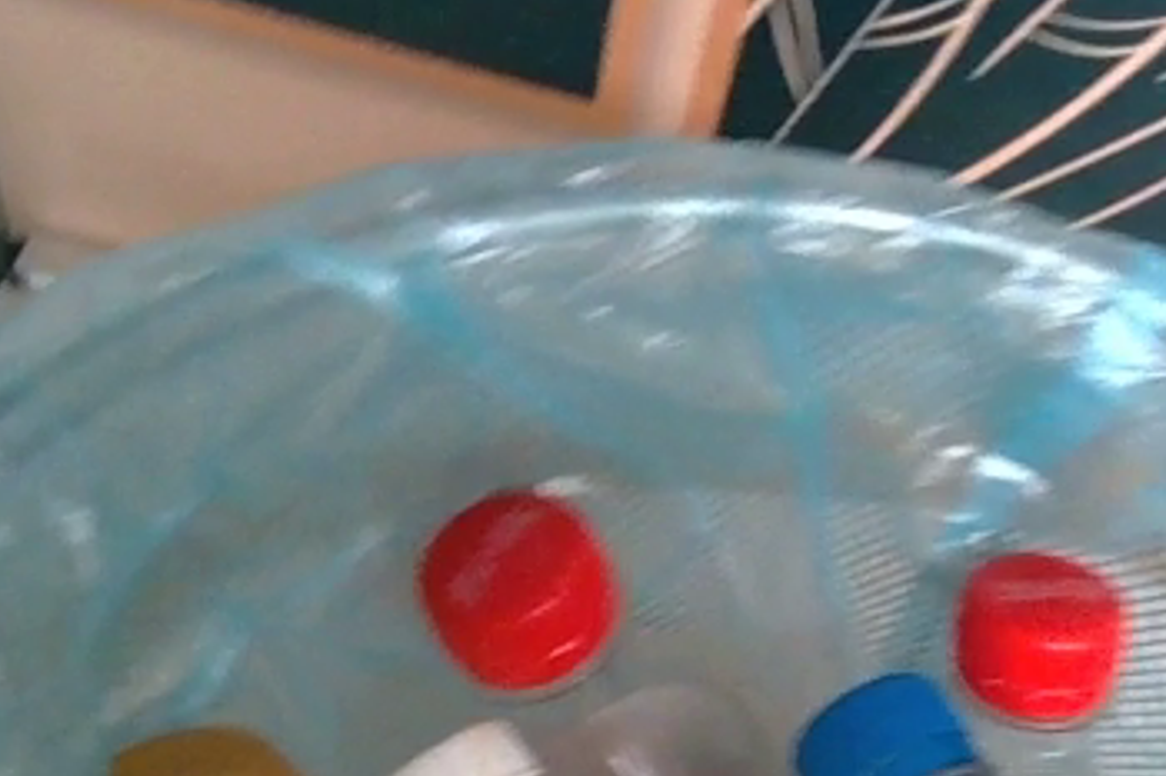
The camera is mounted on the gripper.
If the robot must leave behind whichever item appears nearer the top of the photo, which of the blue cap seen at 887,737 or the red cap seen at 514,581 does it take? The blue cap
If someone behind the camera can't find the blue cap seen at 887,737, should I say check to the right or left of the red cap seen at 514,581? Right
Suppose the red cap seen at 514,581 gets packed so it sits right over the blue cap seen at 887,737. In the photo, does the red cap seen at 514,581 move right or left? Right
